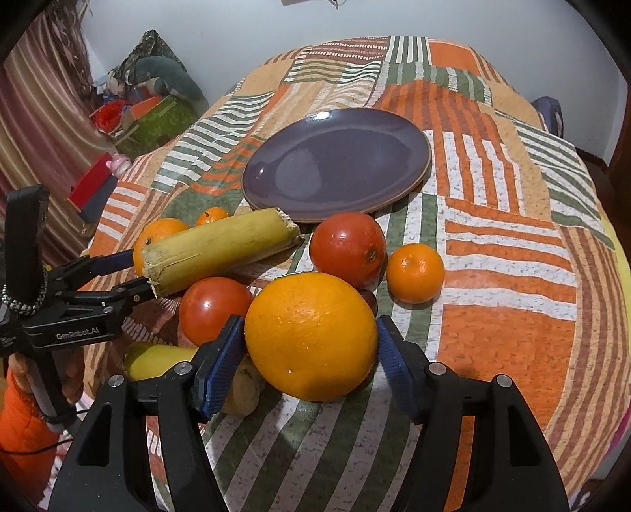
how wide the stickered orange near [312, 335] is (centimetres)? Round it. 6
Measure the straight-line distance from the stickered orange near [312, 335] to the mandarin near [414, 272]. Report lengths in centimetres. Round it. 7
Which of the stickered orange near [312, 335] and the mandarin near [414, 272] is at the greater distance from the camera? mandarin
